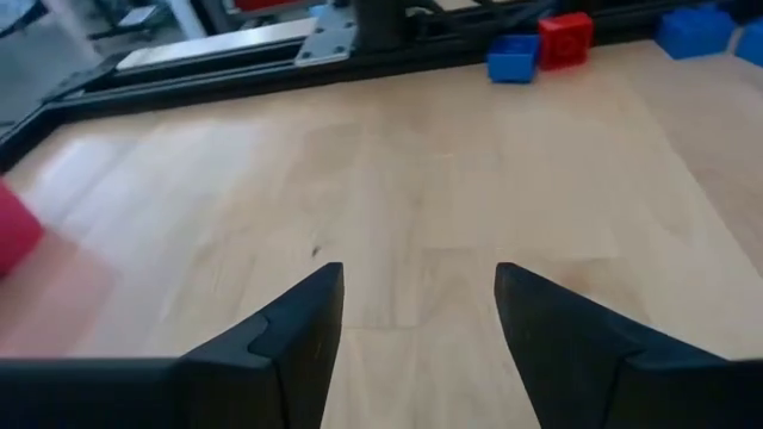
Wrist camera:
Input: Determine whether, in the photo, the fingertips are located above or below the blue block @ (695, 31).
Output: Below
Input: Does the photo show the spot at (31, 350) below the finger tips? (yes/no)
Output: Yes
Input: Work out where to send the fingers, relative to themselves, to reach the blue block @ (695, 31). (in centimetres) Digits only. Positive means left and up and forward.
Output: -19.8, 8.6, 18.8
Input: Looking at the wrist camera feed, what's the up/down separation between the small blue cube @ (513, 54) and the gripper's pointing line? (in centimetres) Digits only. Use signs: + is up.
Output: 7.2
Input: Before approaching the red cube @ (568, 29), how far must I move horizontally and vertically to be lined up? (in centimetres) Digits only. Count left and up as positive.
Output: -11.8, 8.9
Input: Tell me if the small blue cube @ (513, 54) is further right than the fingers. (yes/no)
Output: Yes
